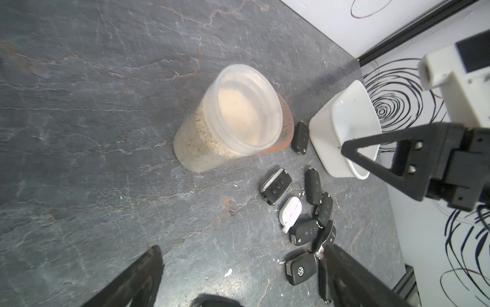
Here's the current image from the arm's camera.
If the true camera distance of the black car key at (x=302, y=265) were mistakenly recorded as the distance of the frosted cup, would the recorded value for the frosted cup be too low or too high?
too high

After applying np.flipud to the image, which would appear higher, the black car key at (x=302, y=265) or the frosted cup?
the black car key

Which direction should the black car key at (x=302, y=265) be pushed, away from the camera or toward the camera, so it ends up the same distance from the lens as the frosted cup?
toward the camera

